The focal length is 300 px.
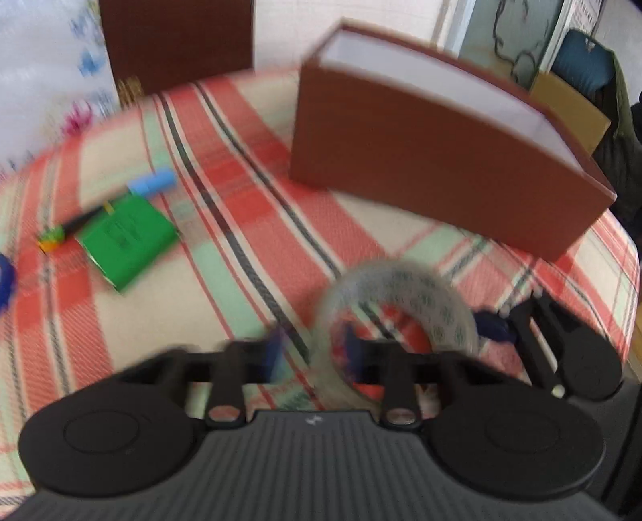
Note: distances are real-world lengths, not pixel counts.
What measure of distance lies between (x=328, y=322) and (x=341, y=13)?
53.5 cm

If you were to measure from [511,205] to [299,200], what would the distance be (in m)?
0.17

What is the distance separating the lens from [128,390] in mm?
61

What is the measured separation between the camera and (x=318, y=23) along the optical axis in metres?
0.40

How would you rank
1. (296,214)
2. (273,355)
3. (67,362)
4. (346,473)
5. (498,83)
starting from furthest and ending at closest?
(498,83) > (296,214) > (67,362) > (273,355) > (346,473)

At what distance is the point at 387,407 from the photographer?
0.206 ft

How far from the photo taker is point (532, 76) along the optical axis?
0.94 metres

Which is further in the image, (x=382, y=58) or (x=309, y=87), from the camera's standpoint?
(x=382, y=58)

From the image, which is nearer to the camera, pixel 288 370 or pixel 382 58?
pixel 288 370

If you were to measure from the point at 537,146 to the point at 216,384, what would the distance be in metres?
0.22

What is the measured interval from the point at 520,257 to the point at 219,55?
17.53 inches

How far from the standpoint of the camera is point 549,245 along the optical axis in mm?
217

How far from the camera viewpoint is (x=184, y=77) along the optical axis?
332mm

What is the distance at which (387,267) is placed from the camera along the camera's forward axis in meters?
0.17

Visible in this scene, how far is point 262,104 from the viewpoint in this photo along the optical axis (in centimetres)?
30.9

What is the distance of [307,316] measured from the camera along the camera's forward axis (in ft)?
0.60

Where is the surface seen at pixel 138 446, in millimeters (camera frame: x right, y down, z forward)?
(-35, 38, 44)

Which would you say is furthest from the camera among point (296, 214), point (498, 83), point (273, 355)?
point (498, 83)

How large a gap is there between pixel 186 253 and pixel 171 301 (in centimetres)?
3.7

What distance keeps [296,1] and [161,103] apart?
0.27 metres

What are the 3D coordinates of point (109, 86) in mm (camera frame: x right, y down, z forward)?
(-262, -222, 272)

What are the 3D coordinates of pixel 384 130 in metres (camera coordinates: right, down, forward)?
(0.048, -0.084, 0.181)

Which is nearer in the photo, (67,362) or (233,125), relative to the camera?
(67,362)
